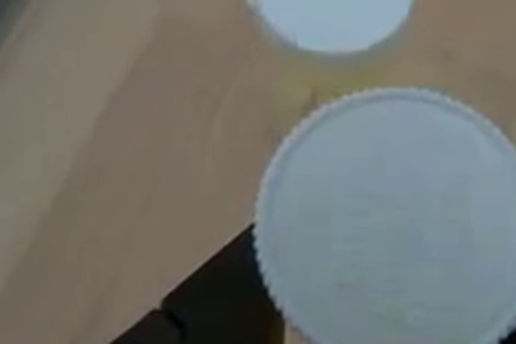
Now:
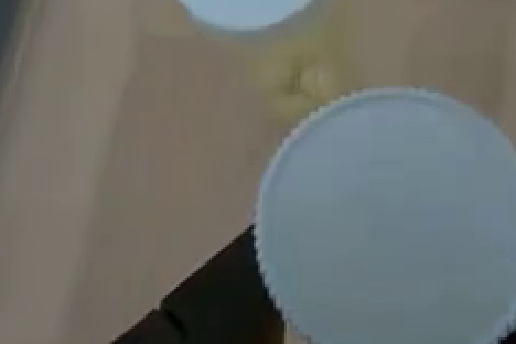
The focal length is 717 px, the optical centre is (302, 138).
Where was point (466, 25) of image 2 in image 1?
[481, 100]
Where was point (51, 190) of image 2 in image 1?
[34, 141]
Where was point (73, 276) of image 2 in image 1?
[33, 233]
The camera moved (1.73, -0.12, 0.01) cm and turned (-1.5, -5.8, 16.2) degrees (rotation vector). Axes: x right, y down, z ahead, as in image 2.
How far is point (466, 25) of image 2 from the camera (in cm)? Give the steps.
Match in image 1: (481, 100)
Lens distortion: small
Without the rotation = (481, 100) rotated by (1.5, 5.8, -16.2) degrees = (539, 19)
Parallax in x = 539 − 466 = 73 px
Pixels from centre = 539 − 302 = 237 px
Depth = (focal length × move right − pixels from centre × move ahead) ÷ parallax = (717 × 1.73 − 237 × 0.01) ÷ 73 = (1240.41 − 2.37) ÷ 73 = 1238.04 ÷ 73 = 17.0 cm
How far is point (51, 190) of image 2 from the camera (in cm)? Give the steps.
Match in image 1: (34, 141)
Lens distortion: small
Without the rotation = (34, 141) rotated by (1.5, 5.8, -16.2) degrees = (122, 185)
Parallax in x = 122 − 51 = 71 px
Pixels from centre = 122 − 302 = -180 px
Depth = (focal length × move right − pixels from centre × move ahead) ÷ parallax = (717 × 1.73 − (-180) × 0.01) ÷ 71 = (1240.41 − (-1.8)) ÷ 71 = 1242.21 ÷ 71 = 17.5 cm
